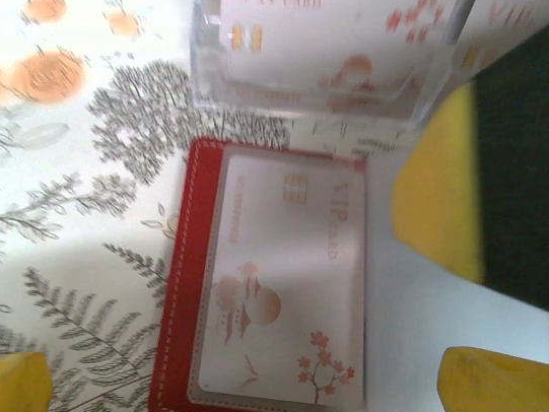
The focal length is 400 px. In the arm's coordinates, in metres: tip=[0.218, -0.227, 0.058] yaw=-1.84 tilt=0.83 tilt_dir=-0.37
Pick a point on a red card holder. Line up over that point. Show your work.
Red card holder: at (175, 314)
Going straight down, the gripper lands at: (232, 370)
Gap right in the image ≈ -0.020 m
Gap up in the image ≈ 0.019 m
Image right, in the arm's axes = (cos(yaw), sin(yaw)) = (cos(-1.84), sin(-1.84)) = (-0.266, -0.964)
Image up, in the arm's axes = (-sin(yaw), cos(yaw)) = (0.964, -0.266)
Move = gap right × image right + gap up × image up = -0.020 × (-0.266, -0.964) + 0.019 × (0.964, -0.266) = (0.024, 0.014) m
New position = tip + move = (0.218, -0.227) + (0.024, 0.014) = (0.242, -0.213) m
Distance to move = √(0.024² + 0.014²) = 0.028 m
Lined up before the move (within 0.02 m)? 0.028 ≥ 0.02, so no
